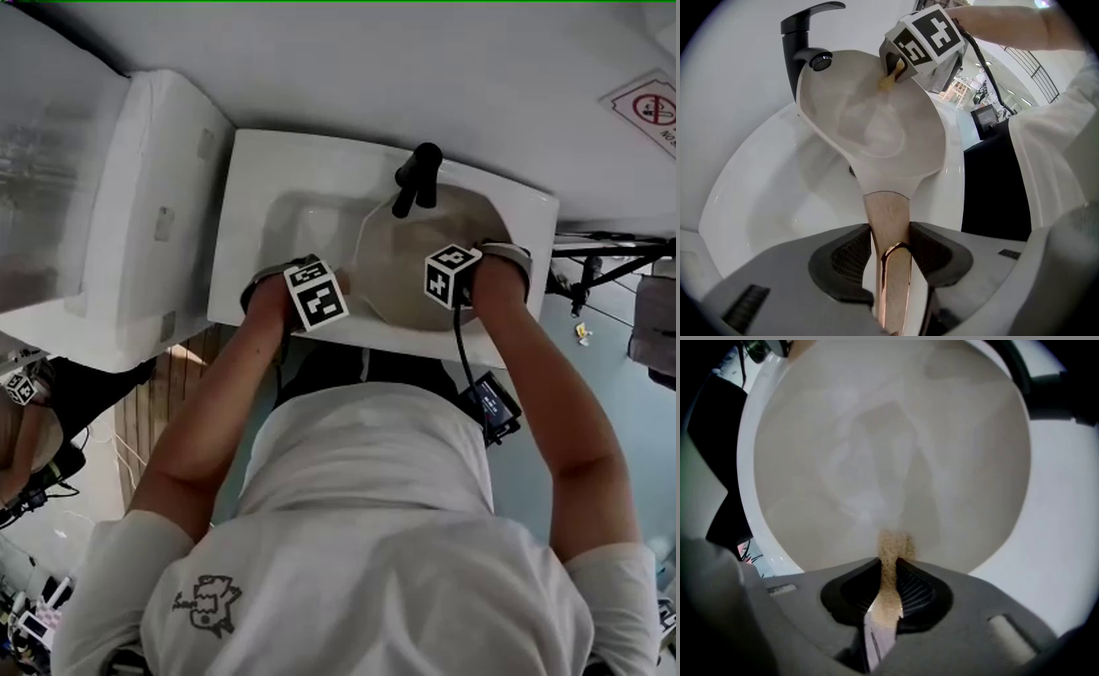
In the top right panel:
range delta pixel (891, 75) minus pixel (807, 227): 8.5 cm
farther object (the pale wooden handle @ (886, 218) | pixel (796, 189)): Pixel (796, 189)
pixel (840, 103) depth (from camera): 19.2 cm
